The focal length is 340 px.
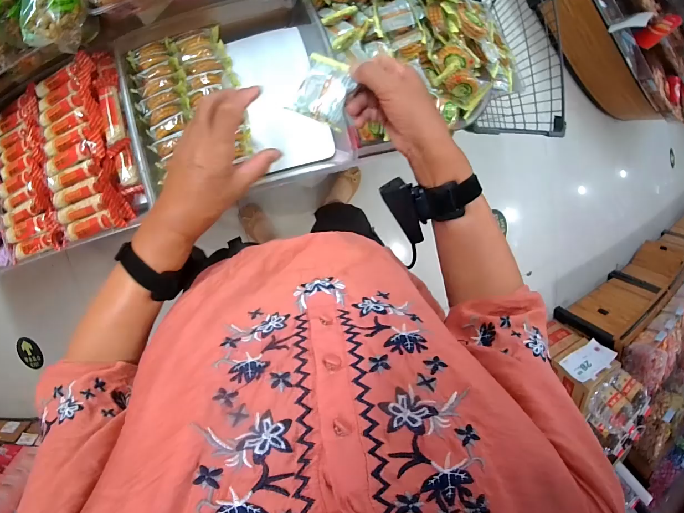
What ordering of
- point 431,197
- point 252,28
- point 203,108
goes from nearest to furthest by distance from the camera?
point 203,108 → point 431,197 → point 252,28

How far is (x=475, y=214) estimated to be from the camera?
0.329m

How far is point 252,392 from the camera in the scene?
189mm

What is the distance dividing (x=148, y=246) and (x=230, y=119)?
0.144 metres

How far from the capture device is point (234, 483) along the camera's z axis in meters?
0.135

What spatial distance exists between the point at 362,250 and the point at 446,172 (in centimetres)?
11.9

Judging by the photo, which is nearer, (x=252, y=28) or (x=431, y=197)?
(x=431, y=197)

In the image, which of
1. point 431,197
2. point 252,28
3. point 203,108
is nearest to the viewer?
point 203,108

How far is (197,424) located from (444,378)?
146mm

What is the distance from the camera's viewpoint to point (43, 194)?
1.169ft

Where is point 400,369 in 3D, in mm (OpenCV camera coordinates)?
(38, 68, 198)

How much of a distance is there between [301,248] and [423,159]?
0.513 feet

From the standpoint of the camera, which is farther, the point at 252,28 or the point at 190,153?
the point at 252,28

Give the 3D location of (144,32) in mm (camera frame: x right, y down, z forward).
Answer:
(-272, -345, 365)

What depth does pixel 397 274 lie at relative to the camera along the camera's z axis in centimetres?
33.1

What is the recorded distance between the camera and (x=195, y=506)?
0.122 m

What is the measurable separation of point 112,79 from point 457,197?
1.541ft

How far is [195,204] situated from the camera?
0.288m

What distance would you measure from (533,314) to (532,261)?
180.6 cm

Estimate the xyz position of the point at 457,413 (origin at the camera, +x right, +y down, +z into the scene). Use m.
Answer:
(0.070, 0.086, 0.171)

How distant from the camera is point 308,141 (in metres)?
0.510

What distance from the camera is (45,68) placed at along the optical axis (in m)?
0.309
